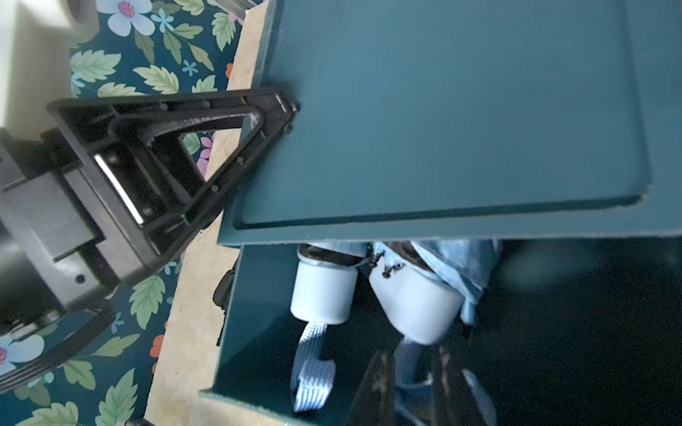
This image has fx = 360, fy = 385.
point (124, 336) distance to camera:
66.5 centimeters
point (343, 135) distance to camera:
14.4 centimeters
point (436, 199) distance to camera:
10.9 centimeters
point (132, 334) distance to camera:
67.1 centimeters
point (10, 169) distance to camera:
14.0 centimeters
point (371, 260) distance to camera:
16.7 centimeters
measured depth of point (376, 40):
14.4 centimeters
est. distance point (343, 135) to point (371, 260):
5.6 centimeters
